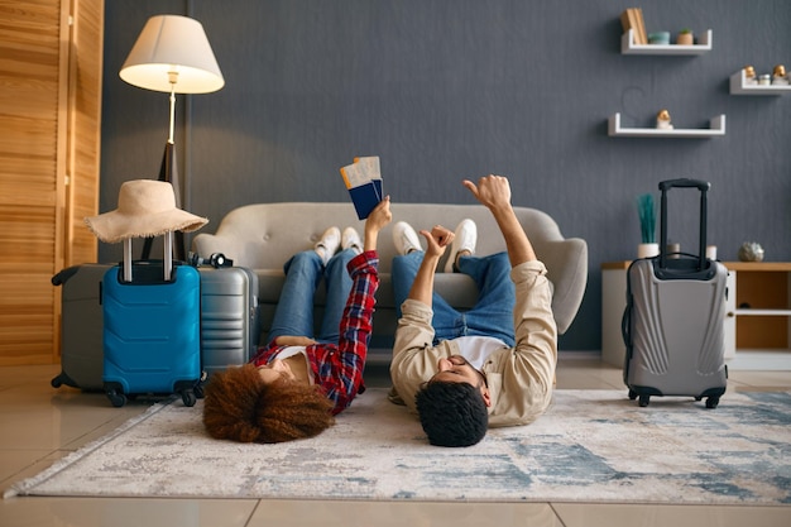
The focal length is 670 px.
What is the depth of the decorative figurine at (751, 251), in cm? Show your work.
Opposite edges: (738, 251), (764, 251)
Actual size ≈ 15.0 cm
Size in the image = 764 - 738 = 26 px
Depth = focal length · actual size / size in the image = 670 · 15.0 / 26 = 386.5 cm
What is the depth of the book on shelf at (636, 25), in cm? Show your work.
Opposite edges: (630, 7), (637, 44)
Actual size ≈ 22.9 cm
Size in the image = √((637 - 630)² + (44 - 7)²) = 38 px
Depth = focal length · actual size / size in the image = 670 · 22.9 / 38 = 403.8 cm
